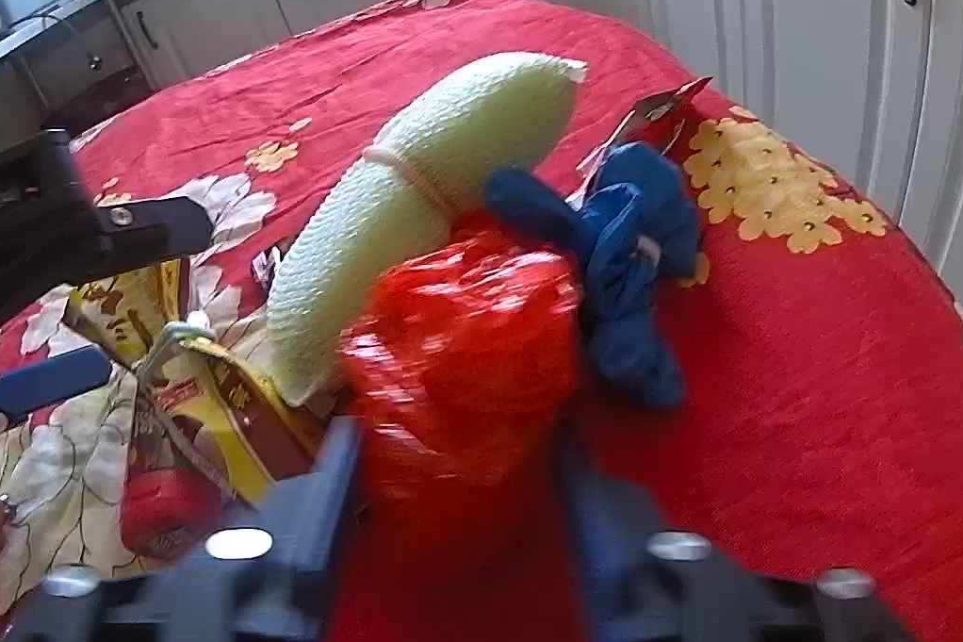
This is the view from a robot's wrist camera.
If the blue glove were picked up and set down at the red plastic bag at pixel (460, 359), it would have traveled across the image to the left.
The vertical direction in the picture that takes the red plastic bag at pixel (460, 359) to the blue glove is up.
toward the red plastic bag at pixel (460, 359), the camera-relative depth direction for the blue glove: closer
